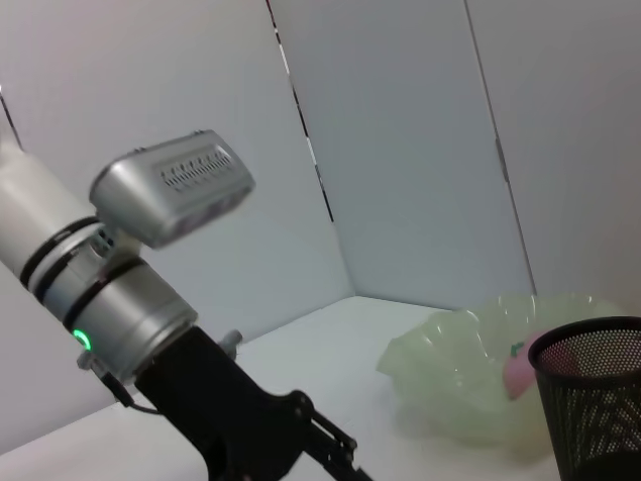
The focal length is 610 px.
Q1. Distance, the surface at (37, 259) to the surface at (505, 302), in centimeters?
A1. 45 cm

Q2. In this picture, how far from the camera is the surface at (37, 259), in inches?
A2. 13 in

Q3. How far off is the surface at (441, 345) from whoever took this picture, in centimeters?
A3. 61 cm

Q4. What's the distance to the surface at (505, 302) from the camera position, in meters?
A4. 0.62 m

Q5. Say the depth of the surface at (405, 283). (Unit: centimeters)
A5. 88 cm

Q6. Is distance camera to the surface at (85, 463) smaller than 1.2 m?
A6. yep

